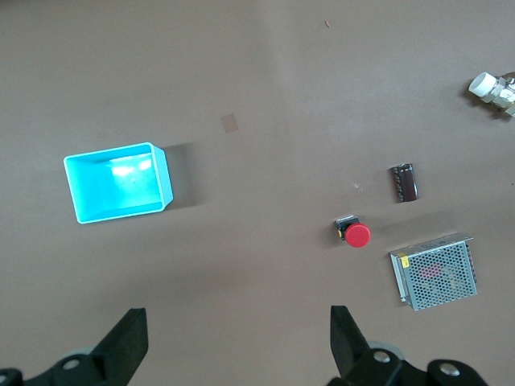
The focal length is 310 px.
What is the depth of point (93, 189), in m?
0.534
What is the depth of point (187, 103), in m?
0.538
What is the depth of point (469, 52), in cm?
51.7
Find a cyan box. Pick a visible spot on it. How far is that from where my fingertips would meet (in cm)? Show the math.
Where the fingertips would meet: at (240, 314), depth ≈ 16.4 cm
Cyan box: at (117, 182), depth ≈ 55.7 cm
Forward = object depth − fingertip depth = 55.7 − 16.4 = 39.3 cm
Right of the fingertips ≈ -24.5 cm
Down from the fingertips ≈ -8.8 cm
Distance = √(forward² + right² + down²) = √(39.3² + (-24.5)² + (-8.8)²) = 47.1 cm
